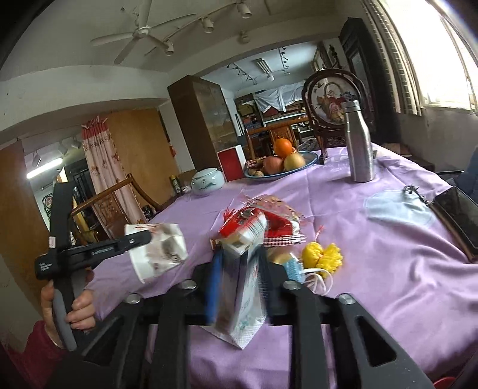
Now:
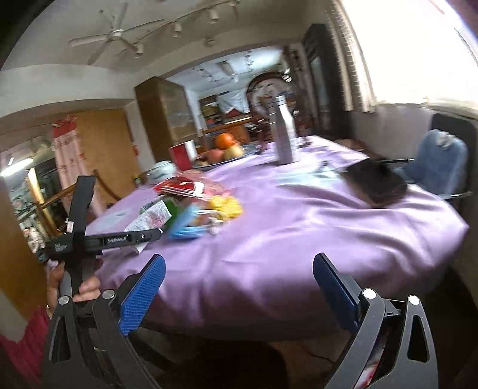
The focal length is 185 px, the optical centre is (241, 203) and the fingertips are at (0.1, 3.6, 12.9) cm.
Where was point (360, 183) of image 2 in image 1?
[452, 221]
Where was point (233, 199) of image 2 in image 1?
[333, 248]
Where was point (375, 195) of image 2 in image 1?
[471, 243]
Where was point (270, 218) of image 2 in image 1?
[383, 276]
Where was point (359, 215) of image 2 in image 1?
[466, 272]
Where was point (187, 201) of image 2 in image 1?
[280, 250]
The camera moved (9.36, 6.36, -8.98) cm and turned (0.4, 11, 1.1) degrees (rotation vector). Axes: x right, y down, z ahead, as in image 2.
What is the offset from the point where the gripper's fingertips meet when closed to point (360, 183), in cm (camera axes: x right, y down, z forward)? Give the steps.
In image 1: (452, 221)
Lens distortion: too large to triangulate
Depth ≈ 27.4 cm
Right of the camera ≈ 21.0 cm
Down from the camera ≈ -3.6 cm
Offset = (right, down, depth) − fingertips = (21.0, -3.6, 27.4) − (0.1, 3.6, 12.9) = (20.9, -7.2, 14.5) cm
Between the fingers? no
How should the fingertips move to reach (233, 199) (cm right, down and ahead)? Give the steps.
In image 1: (333, 248)
Lens distortion: too large to triangulate
Depth ≈ 32.6 cm
Right of the camera = (x − centre x) × depth / focal length = (233 − 241) × 32.6 / 185 = -1.4 cm
Down from the camera = (y − centre y) × depth / focal length = (199 − 203) × 32.6 / 185 = -0.7 cm
Offset = (right, down, depth) − fingertips = (-1.4, -0.7, 32.6) − (0.1, 3.6, 12.9) = (-1.5, -4.3, 19.7) cm
Between the fingers? no
